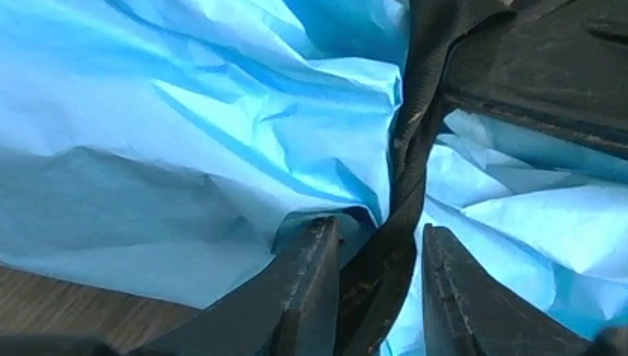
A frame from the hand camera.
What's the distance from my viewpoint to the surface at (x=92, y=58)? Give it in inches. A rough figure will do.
5
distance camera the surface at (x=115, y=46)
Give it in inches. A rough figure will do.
5
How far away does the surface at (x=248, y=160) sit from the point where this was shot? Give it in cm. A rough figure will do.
14
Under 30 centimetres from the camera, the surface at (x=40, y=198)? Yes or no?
Yes.
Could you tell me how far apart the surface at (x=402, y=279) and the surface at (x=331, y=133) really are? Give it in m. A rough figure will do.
0.04
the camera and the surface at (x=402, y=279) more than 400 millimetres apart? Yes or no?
No.
